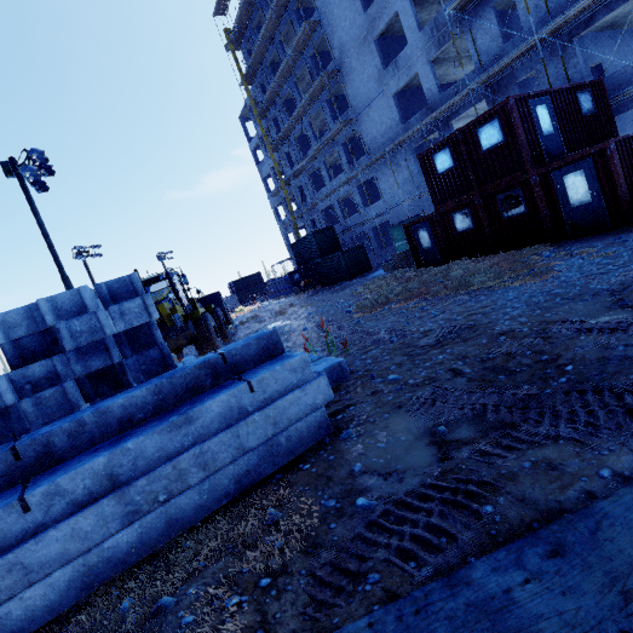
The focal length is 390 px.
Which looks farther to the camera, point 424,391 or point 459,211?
point 459,211

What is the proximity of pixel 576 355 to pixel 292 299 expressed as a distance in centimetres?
3268

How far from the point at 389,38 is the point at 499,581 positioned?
33986 millimetres

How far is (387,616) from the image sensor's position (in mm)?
2401

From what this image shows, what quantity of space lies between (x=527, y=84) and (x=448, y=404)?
25.0m

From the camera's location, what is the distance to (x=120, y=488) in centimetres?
412

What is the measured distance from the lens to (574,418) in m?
3.52

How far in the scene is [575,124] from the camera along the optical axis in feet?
45.3

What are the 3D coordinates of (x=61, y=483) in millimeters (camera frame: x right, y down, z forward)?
(-2424, 1585, 3907)

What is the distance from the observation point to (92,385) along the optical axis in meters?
5.55

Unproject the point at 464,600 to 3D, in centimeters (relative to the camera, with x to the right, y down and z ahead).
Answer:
(87, 166, 230)

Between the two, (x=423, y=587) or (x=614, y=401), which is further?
(x=614, y=401)

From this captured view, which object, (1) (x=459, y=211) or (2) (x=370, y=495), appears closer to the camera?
(2) (x=370, y=495)

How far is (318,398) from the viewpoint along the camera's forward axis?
207 inches

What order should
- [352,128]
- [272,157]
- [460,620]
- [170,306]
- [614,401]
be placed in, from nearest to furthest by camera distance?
[460,620] → [614,401] → [170,306] → [352,128] → [272,157]

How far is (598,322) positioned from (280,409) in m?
4.86

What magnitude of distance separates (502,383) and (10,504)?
5486 millimetres

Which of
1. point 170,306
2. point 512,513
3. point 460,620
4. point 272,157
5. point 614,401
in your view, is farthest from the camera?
point 272,157

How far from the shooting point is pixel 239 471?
4.67 m

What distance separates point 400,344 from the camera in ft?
26.8

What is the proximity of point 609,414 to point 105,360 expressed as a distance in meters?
5.97

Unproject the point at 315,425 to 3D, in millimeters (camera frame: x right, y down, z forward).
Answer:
(1, 1426, 5180)

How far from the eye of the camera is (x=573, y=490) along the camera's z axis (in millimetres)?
2790
